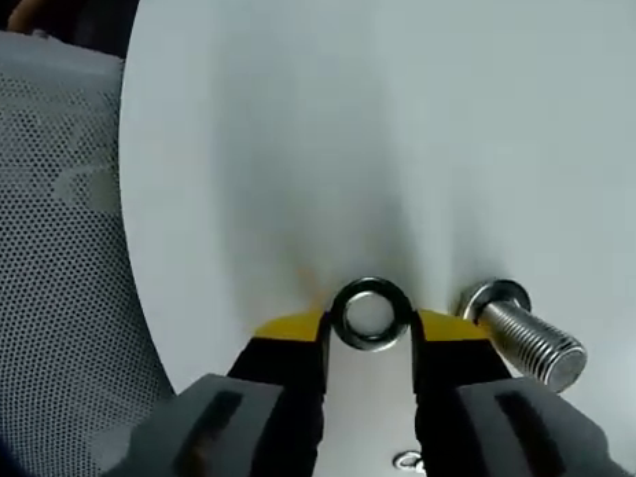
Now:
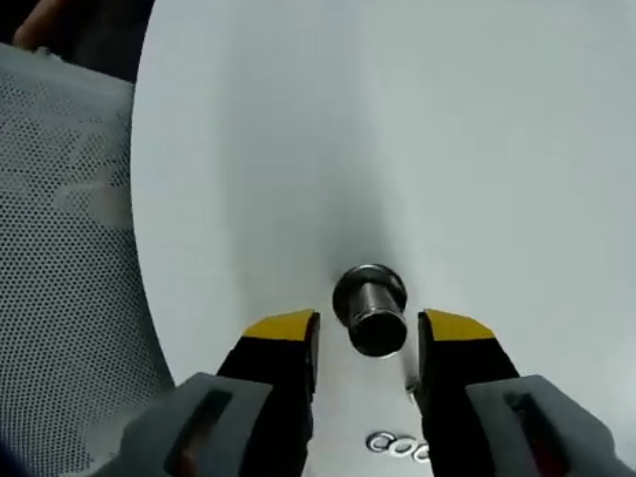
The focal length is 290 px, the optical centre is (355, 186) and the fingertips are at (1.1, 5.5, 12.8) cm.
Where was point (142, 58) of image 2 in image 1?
[133, 33]
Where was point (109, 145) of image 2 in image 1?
[104, 127]
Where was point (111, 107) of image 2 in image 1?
[104, 88]
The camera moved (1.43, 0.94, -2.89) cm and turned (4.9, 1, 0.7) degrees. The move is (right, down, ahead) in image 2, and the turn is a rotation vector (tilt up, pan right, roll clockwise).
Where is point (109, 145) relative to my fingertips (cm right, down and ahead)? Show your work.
Same point in image 1: (104, 127)
Lens distortion: too large to triangulate
Estimated depth ≈ 15.8 cm
Right of the camera ≈ -18.6 cm
Down from the camera ≈ -3.1 cm
From the fingertips = (right, down, depth) − fingertips = (-18.6, -3.1, 15.8) − (1.1, 5.5, 12.8) = (-19.7, -8.6, 3.0) cm
Would closing now pinch that exact spot? no
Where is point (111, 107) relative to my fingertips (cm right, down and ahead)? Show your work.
Same point in image 1: (104, 88)
Lens distortion: too large to triangulate
Estimated depth ≈ 15.9 cm
Right of the camera ≈ -18.9 cm
Down from the camera ≈ -6.1 cm
From the fingertips = (right, down, depth) − fingertips = (-18.9, -6.1, 15.9) − (1.1, 5.5, 12.8) = (-20.0, -11.6, 3.1) cm
Would closing now pinch that exact spot? no
